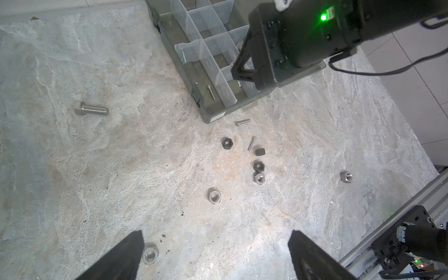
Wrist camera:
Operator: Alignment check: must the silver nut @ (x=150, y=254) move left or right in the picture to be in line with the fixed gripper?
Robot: right
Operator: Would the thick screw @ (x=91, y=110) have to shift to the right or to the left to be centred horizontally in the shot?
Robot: right
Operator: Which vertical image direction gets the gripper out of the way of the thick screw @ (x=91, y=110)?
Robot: down
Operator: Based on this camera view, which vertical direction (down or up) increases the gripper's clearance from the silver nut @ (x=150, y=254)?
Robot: up
